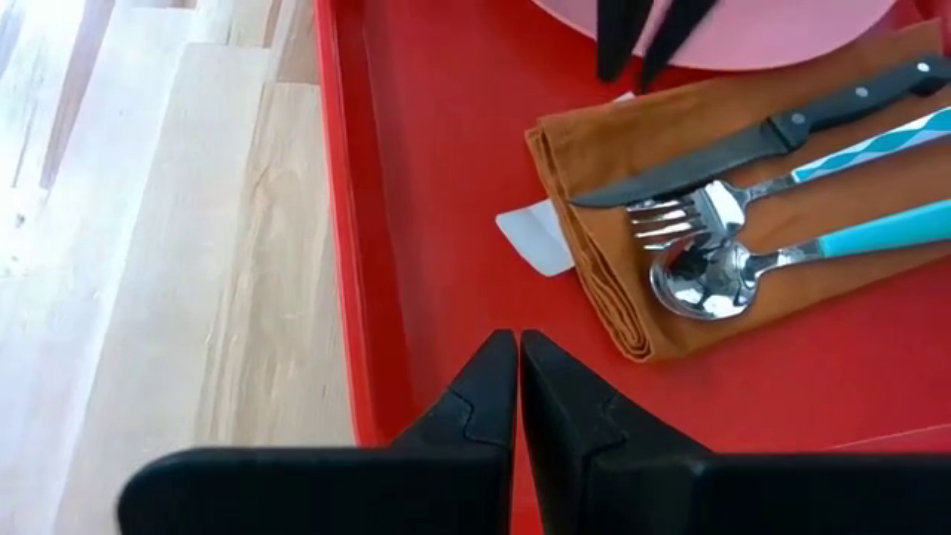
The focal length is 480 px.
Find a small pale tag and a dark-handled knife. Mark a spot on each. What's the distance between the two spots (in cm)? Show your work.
Small pale tag: pixel (537, 237), depth ≈ 22.4 cm
Dark-handled knife: pixel (743, 146), depth ≈ 23.2 cm
Gap in the image plane ≈ 11.1 cm
Depth gap = 23.2 − 22.4 = 0.8 cm
Straight-line distance = √(gap in the image plane² + depth gap²) = √(11.1² + 0.8²) = 11.1 cm
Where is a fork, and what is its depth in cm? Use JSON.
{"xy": [743, 201], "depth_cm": 22.7}
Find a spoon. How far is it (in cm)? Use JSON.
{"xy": [716, 280], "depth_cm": 21.1}
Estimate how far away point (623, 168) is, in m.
0.227
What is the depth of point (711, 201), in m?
0.224
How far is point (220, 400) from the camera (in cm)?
20.4
